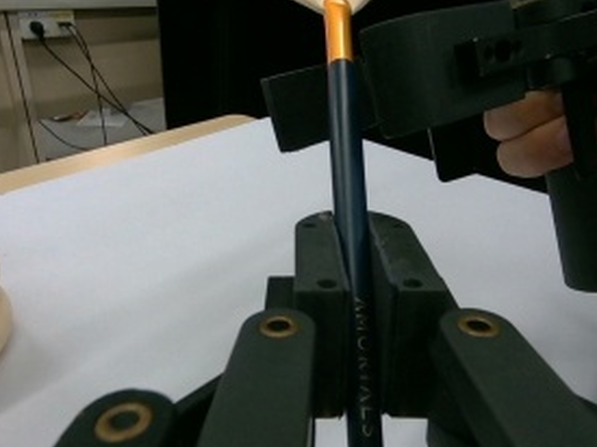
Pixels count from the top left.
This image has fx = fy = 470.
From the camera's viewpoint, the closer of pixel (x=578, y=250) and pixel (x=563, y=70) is pixel (x=563, y=70).
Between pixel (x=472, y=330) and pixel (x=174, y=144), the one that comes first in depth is pixel (x=472, y=330).
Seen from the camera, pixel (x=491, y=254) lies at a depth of 40.1cm.
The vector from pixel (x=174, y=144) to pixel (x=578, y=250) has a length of 53.0cm.
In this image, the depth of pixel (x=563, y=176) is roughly 19.7cm.
